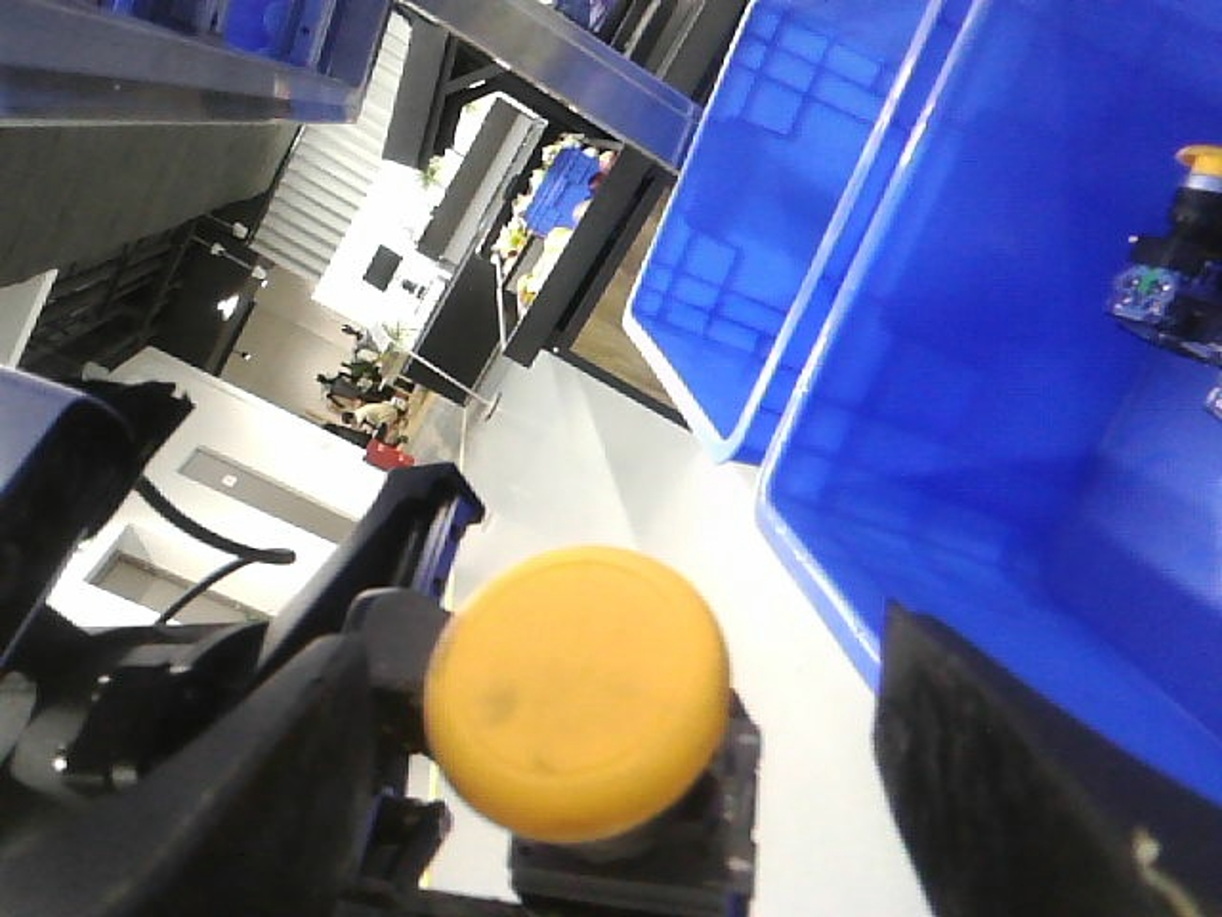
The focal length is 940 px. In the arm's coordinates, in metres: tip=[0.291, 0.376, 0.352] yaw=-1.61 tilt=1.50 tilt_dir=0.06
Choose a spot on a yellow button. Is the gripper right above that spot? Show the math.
Yellow button: pixel (579, 682)
Going straight down, the gripper lands at: (629, 694)
Offset right in the picture ≈ -0.002 m
Offset up in the picture ≈ 0.000 m
Picture right, in the arm's axes = (cos(yaw), sin(yaw)) = (cos(-1.61), sin(-1.61)) = (-0.039, -0.999)
Picture up, in the arm's axes = (-sin(yaw), cos(yaw)) = (0.999, -0.039)
Move = offset right × picture right + offset up × picture up = -0.002 × (-0.039, -0.999) + 0.000 × (0.999, -0.039) = (0.000, 0.002) m
Goal = tip + move = (0.291, 0.376) + (0.000, 0.002) = (0.291, 0.378) m
Length of the move = √(0.000² + 0.002²) = 0.002 m
Lined up (within 0.02 m)? 0.002 < 0.02, so yes
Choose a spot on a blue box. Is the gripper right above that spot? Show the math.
Blue box: pixel (995, 463)
Going straight down, the gripper lands at: (629, 694)
Offset right in the picture ≈ -0.020 m (measured in the arm's xy plane; from this camera angle, the point appears right of the landing spot)
Offset up in the picture ≈ 0.332 m
Picture right, in the arm's axes = (cos(yaw), sin(yaw)) = (cos(-1.61), sin(-1.61)) = (-0.039, -0.999)
Picture up, in the arm's axes = (-sin(yaw), cos(yaw)) = (0.999, -0.039)
Move = offset right × picture right + offset up × picture up = -0.020 × (-0.039, -0.999) + 0.332 × (0.999, -0.039) = (0.332, 0.007) m
Goal = tip + move = (0.291, 0.376) + (0.332, 0.007) = (0.623, 0.383) m
Length of the move = √(0.332² + 0.007²) = 0.332 m
Lined up (within 0.02 m)? 0.332 ≥ 0.02, so no
